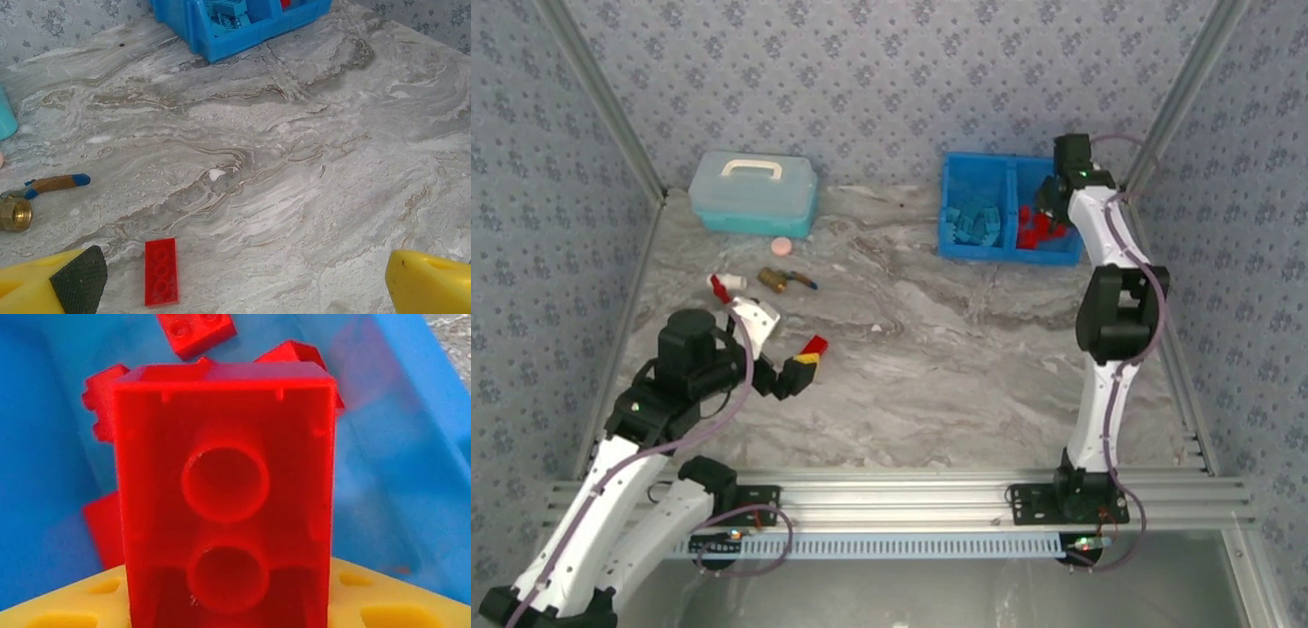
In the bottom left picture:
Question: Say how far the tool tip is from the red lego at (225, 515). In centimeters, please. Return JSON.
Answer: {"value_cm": 3.7}

